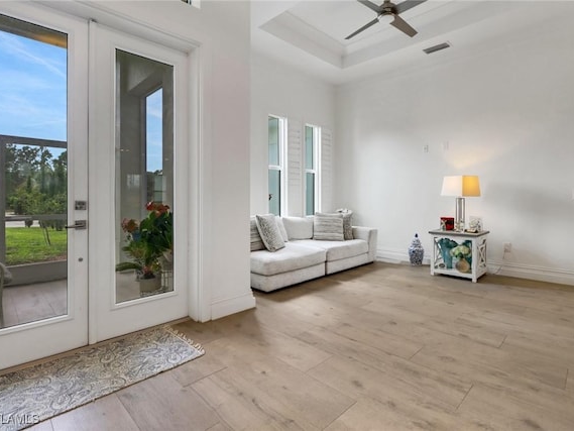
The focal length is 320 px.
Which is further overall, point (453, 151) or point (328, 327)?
point (453, 151)

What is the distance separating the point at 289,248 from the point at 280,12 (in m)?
2.74

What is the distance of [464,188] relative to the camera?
407 cm

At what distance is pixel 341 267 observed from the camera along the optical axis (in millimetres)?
4503

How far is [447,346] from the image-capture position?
227 centimetres

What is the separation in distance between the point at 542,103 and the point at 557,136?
1.51 ft

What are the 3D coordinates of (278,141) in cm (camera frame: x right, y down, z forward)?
(-13, -120, 523)

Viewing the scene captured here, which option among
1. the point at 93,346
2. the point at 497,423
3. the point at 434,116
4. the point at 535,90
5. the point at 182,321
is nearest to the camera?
the point at 497,423

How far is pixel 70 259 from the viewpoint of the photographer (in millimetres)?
2228

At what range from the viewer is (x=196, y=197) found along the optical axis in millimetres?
2713

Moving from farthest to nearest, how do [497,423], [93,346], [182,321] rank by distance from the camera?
[182,321], [93,346], [497,423]

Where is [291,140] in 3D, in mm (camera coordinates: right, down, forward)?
(67, -1215, 5242)

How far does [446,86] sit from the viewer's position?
4.71 metres

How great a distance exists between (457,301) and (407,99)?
332 centimetres

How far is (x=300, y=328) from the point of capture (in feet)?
8.57

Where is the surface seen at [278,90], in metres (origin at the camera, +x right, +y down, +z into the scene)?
(-0.12, -1.96, 5.05)

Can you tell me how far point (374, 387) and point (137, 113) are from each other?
2.53 metres

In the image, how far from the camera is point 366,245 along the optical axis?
4.96 metres

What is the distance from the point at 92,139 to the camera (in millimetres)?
2282

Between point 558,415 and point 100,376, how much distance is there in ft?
8.01

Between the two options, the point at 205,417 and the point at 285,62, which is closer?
the point at 205,417

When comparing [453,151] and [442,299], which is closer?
[442,299]

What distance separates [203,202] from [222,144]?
0.53 meters
